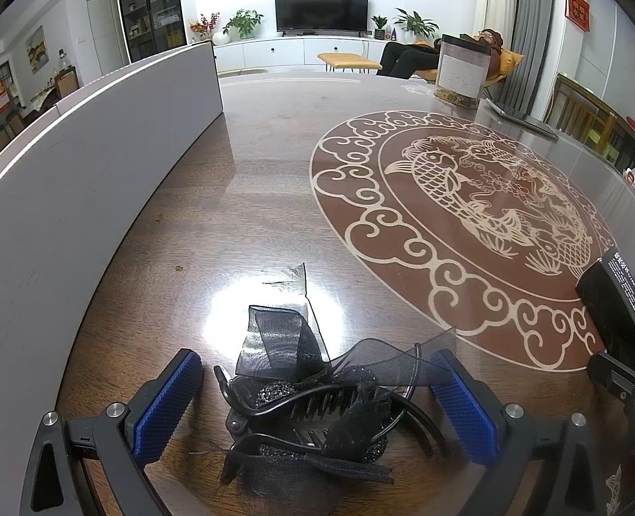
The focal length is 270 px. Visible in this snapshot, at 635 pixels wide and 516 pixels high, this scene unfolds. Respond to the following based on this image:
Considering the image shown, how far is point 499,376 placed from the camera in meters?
0.11

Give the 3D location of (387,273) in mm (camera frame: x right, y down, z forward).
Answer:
(38, 8, 146)

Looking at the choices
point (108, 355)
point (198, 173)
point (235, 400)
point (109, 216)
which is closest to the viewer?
point (235, 400)

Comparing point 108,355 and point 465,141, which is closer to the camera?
point 108,355

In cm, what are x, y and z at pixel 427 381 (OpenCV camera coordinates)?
(4.2, 4.6, 8.9)

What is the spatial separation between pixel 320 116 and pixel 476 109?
29.6 centimetres

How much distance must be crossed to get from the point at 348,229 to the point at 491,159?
0.685 ft

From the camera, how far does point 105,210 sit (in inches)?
5.54

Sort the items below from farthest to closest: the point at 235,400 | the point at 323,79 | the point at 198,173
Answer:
the point at 323,79 → the point at 198,173 → the point at 235,400

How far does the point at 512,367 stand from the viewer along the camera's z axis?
10.8 cm

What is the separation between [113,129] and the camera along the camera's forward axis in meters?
0.13

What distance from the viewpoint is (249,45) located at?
2.11m

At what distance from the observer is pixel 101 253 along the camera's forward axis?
140mm

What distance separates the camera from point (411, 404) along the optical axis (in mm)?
94

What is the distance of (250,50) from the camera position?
2.16 meters

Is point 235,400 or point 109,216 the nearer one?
point 235,400

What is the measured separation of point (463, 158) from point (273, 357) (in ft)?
0.84

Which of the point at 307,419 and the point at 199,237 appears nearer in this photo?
the point at 307,419

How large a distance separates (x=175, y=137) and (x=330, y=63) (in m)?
1.62

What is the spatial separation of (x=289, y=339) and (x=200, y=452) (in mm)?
67

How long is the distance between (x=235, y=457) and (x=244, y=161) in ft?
0.70

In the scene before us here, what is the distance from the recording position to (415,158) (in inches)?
8.84

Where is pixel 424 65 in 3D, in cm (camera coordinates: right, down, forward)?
(71.1, -128.7, 137.5)
